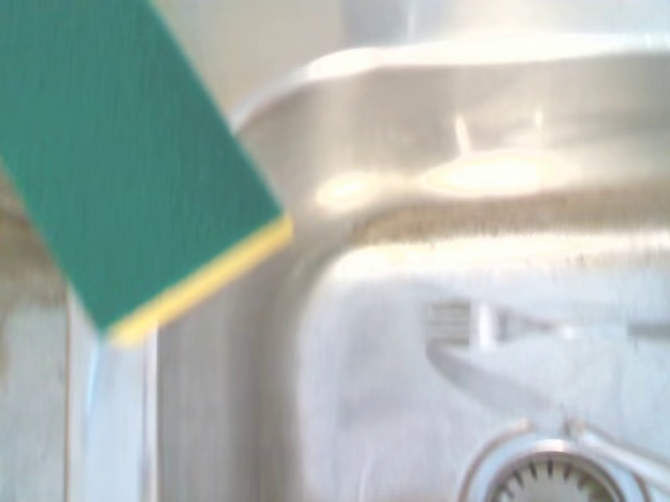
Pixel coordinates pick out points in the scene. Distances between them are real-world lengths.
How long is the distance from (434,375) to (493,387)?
35 mm

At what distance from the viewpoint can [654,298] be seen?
383 mm

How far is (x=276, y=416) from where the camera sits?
1.208ft

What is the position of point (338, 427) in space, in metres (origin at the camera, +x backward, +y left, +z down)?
(-0.368, 0.003, 0.101)

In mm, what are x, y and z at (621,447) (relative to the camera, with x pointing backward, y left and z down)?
(-371, -162, 113)

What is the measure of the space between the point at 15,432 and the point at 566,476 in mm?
320

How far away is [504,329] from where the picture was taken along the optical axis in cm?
37.8

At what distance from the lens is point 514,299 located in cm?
38.1

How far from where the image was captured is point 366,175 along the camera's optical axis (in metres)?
0.377

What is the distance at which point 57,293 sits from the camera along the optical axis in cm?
37.8

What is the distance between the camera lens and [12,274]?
37.7cm

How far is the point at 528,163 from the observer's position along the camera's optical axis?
382 millimetres

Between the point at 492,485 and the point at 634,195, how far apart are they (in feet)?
0.640

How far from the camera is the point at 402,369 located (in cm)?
37.3

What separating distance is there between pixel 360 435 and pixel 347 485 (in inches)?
1.14

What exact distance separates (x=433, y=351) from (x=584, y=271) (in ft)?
0.343

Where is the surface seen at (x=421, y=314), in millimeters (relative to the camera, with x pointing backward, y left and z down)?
(-379, -47, 36)

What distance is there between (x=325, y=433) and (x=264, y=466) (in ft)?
0.129
